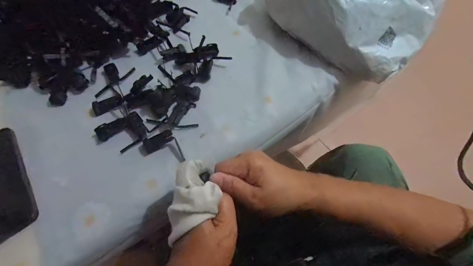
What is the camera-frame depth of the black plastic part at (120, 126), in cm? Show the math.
Opposite edges: (98, 140), (143, 122)
Real size parallel to the image plane ≈ 7.3 cm
Size in the image = √((143 - 98)² + (140 - 122)²) = 48 px
Focal length ≈ 230 px
Distance = focal length × real size / size in the image = 230 × 7.3 / 48 = 35.0 cm
